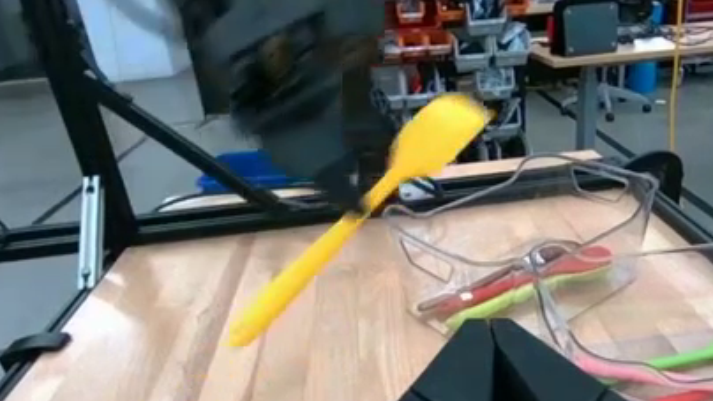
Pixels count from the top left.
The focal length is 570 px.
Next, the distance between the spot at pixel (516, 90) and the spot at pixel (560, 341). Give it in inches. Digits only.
82.2
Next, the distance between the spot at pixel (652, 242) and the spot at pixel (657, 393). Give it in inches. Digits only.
10.9
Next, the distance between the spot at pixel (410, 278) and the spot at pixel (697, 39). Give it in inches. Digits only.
96.1
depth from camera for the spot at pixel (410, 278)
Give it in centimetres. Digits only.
65.4
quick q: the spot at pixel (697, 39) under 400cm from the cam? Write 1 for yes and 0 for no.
1
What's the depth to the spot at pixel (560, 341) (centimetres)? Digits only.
50.1
